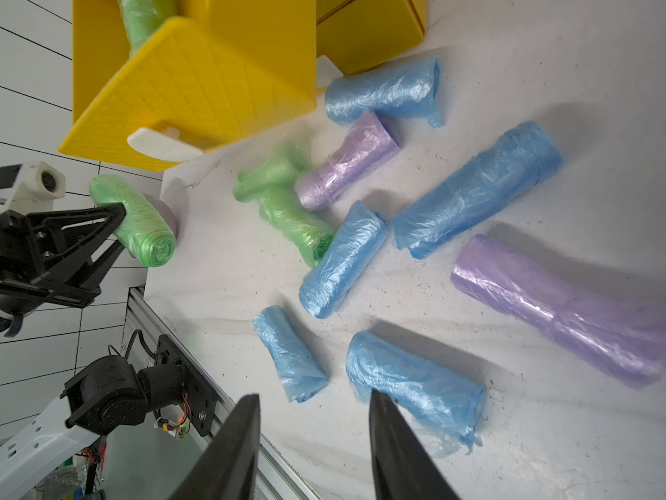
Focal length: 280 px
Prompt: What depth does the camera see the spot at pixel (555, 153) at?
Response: 18.0cm.

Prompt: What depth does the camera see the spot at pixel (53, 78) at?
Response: 45.7cm.

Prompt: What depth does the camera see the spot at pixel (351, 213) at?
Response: 26.0cm.

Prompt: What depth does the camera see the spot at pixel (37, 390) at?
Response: 54.0cm.

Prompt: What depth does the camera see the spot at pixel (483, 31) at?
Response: 23.1cm.

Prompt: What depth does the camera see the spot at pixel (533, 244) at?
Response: 20.5cm.

